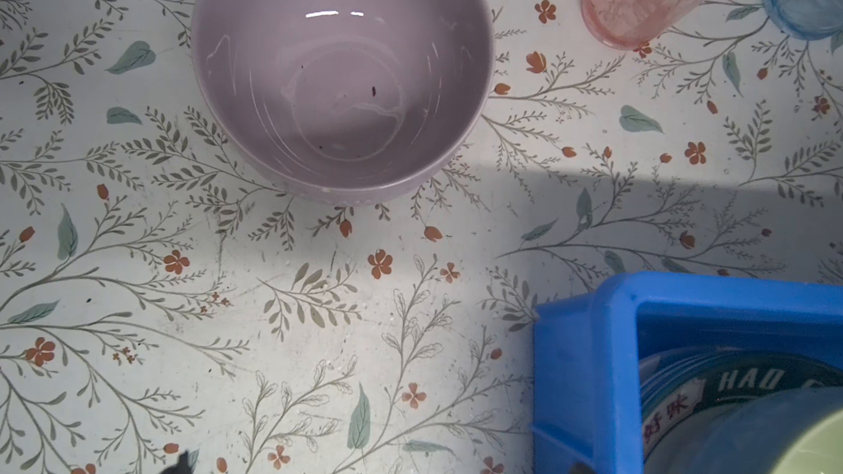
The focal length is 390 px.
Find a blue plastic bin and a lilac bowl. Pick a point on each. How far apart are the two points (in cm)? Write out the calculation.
Blue plastic bin: pixel (650, 312), depth ≈ 16.9 cm
Lilac bowl: pixel (343, 42), depth ≈ 27.2 cm
Difference across the image ≈ 21.8 cm
Depth difference = 27.2 - 16.9 = 10.3 cm
Total distance = √(difference across the image² + depth difference²) = √(21.8² + 10.3²) = 24.1 cm
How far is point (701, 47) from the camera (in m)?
0.285
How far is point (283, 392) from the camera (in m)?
0.235
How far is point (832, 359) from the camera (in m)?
0.227
